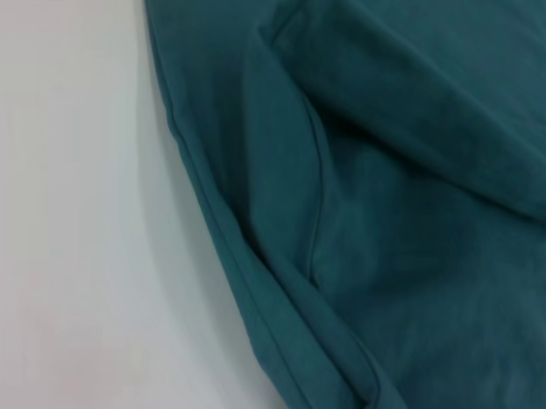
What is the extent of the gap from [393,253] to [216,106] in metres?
0.109

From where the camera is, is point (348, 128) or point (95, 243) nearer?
point (95, 243)

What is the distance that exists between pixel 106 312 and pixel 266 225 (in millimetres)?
74

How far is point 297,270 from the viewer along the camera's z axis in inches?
8.83

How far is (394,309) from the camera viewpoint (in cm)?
23.4

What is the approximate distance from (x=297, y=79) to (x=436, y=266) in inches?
4.35

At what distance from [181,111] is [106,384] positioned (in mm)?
123

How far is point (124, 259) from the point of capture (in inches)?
8.04

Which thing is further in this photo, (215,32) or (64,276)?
(215,32)

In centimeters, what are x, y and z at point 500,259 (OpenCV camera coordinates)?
(11.4, 2.8, 27.1)

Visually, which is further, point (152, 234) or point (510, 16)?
point (510, 16)

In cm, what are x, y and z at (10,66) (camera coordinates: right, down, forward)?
(-11.1, -5.9, 22.7)

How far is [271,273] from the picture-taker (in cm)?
22.2

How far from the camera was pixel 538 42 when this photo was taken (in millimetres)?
397

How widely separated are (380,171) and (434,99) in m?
0.042

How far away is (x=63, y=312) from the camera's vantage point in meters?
0.187

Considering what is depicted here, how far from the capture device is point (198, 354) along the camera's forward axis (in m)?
0.197

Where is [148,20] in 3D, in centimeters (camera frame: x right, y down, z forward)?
(-6.2, -9.2, 26.8)

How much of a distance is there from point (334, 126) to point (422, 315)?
99mm

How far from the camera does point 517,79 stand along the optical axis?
0.363 meters

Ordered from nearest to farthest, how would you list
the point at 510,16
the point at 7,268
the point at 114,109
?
the point at 7,268
the point at 114,109
the point at 510,16

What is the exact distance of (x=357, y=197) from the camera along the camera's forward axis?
25.6 cm

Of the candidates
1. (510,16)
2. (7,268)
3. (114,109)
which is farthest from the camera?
(510,16)
